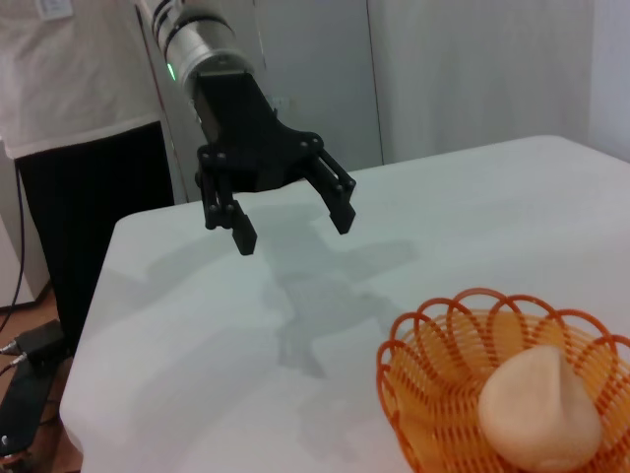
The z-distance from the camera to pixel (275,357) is 0.439m.
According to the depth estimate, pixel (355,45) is 1.814m from the camera.
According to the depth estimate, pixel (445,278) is 0.517m from the camera.
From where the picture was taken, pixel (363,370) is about 0.414m away.
